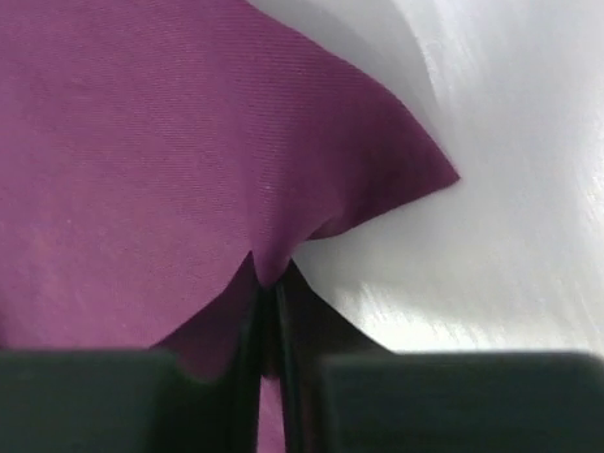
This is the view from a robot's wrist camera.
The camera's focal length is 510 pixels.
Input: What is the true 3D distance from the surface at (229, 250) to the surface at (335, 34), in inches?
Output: 2.9 inches.
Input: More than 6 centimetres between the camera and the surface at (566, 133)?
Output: Yes.
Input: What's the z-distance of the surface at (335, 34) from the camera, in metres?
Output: 0.114 metres.
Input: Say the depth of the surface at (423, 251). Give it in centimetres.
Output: 12.8 centimetres.
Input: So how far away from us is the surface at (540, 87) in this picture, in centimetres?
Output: 10.0 centimetres.
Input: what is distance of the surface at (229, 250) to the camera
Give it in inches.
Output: 6.2 inches.
